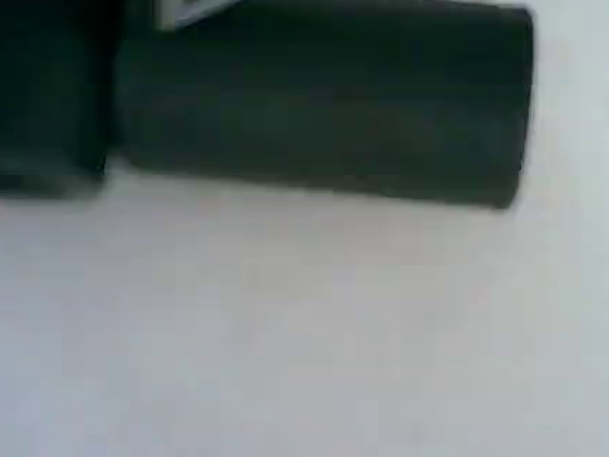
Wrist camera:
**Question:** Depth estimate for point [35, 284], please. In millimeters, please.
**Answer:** Depth: 150mm.

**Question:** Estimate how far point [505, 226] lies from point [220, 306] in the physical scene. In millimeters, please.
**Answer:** 66mm

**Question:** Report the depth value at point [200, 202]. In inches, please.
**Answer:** Roughly 5.6in from the viewpoint.

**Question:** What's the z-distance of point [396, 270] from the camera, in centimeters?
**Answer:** It's 14.1cm away.

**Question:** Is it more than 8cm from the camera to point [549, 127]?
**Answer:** Yes

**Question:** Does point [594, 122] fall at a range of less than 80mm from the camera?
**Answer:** No

